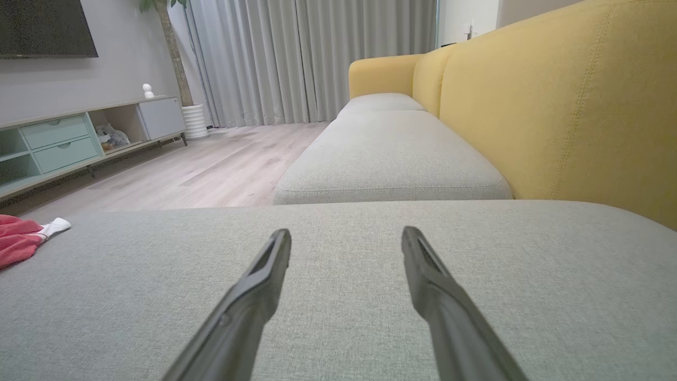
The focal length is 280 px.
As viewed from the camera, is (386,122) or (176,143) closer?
(386,122)

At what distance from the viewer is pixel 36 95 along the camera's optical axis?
6.326 ft

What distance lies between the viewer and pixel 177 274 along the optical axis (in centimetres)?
29.2

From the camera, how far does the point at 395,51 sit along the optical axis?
11.003 ft

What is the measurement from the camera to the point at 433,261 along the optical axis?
0.087 m

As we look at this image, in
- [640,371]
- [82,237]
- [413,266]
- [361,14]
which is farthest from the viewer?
[361,14]

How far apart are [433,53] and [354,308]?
2.049 metres

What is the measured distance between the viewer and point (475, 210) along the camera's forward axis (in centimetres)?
40.1

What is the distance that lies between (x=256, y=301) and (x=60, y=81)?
301.6 centimetres

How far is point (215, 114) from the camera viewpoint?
387.5 cm

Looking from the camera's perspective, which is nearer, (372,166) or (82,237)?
(82,237)

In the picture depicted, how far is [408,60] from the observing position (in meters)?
2.604

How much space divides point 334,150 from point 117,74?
9.277 feet

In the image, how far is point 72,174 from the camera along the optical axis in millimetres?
2145

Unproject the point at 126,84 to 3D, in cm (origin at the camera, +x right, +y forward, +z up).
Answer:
(-199.0, 266.3, 99.6)

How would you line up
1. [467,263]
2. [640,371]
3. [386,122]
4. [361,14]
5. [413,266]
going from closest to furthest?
1. [413,266]
2. [640,371]
3. [467,263]
4. [386,122]
5. [361,14]

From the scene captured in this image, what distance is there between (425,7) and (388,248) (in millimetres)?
3641

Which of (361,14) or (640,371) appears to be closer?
(640,371)

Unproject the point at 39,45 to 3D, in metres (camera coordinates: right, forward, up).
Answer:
(-2.041, 1.873, 0.995)

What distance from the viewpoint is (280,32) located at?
11.299 feet

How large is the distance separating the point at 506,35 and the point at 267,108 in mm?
3375

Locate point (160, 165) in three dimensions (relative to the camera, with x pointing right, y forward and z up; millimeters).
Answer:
(-1448, 2283, 200)

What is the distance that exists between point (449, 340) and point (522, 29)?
875mm
